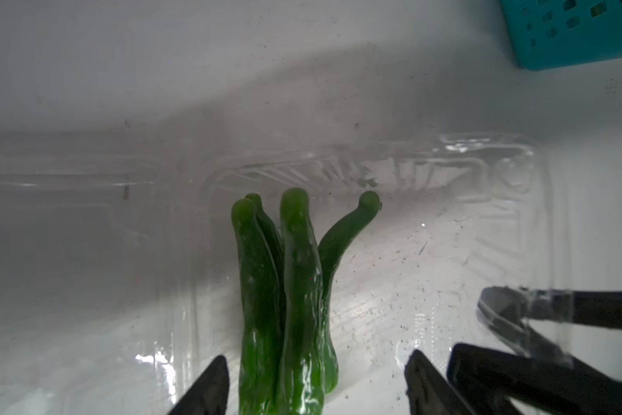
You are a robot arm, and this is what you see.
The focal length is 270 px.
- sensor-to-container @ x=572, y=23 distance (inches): 6.8
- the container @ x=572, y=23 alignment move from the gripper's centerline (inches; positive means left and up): -6.6, 4.5
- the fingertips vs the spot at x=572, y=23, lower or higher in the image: lower
